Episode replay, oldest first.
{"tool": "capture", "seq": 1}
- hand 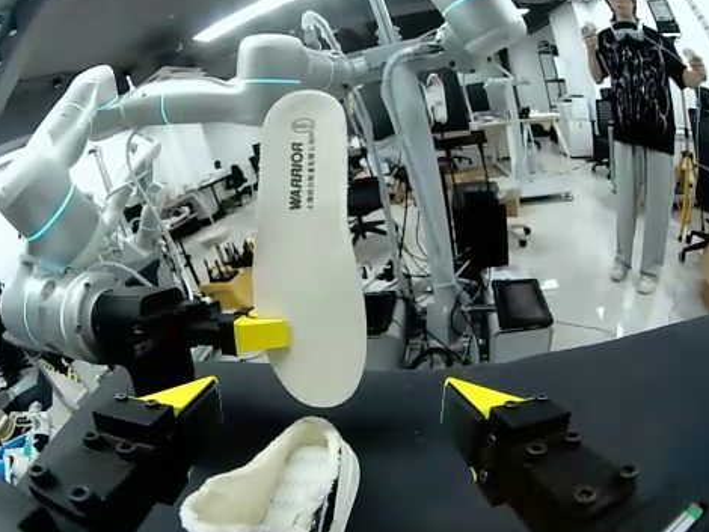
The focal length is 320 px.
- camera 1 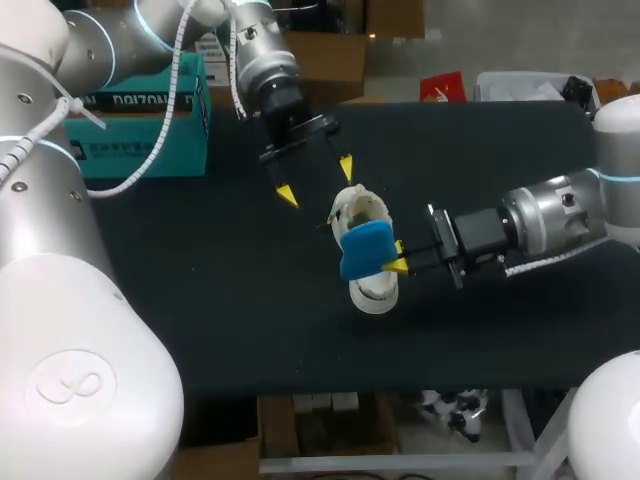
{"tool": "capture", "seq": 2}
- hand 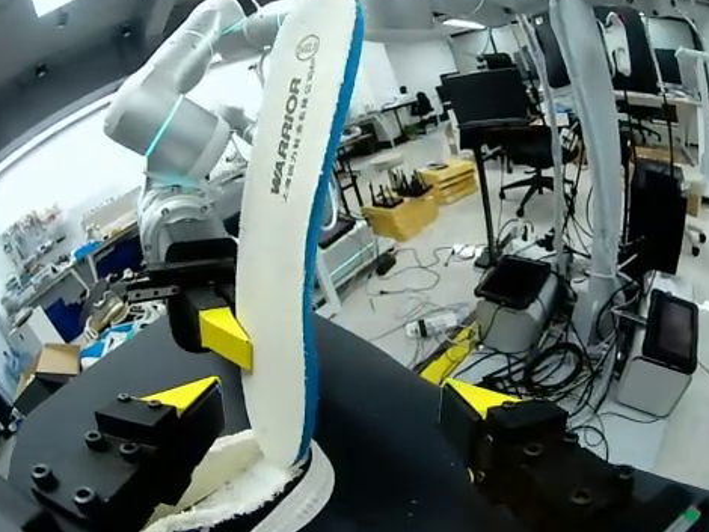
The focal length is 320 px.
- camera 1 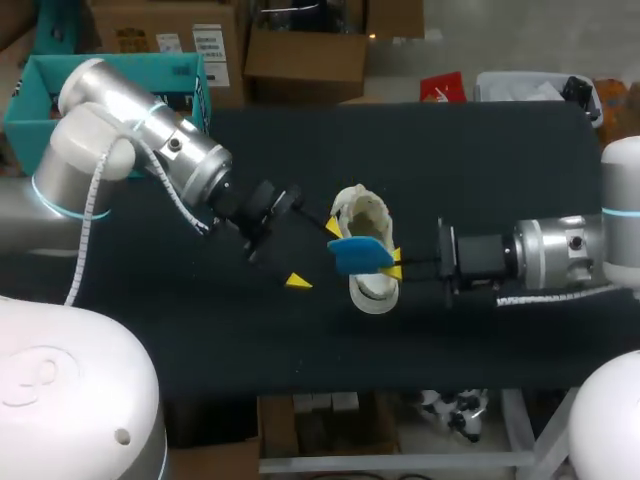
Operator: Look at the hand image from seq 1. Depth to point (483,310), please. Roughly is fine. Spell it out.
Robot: Forty-four inches.
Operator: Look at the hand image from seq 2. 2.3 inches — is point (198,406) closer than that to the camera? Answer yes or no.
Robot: No.
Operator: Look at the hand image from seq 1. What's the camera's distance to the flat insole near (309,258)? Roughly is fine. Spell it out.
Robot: Nine inches.
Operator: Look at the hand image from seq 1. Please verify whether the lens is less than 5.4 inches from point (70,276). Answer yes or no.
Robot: No.
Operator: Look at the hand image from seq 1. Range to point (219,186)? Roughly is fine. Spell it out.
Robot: Two hundred forty inches.
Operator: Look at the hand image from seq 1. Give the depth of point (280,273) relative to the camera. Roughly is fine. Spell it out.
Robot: Nine inches.
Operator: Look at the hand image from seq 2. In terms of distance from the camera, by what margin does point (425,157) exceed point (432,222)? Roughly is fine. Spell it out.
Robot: Sixty-seven inches.
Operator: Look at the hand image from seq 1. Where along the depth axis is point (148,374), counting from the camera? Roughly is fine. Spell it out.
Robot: Eight inches.
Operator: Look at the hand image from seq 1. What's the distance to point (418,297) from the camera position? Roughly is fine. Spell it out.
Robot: Fifty-eight inches.
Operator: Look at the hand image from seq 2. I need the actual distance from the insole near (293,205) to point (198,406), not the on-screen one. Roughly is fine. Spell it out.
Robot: Three inches.
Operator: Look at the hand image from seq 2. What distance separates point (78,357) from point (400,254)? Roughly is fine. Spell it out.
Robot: Seventy-eight inches.
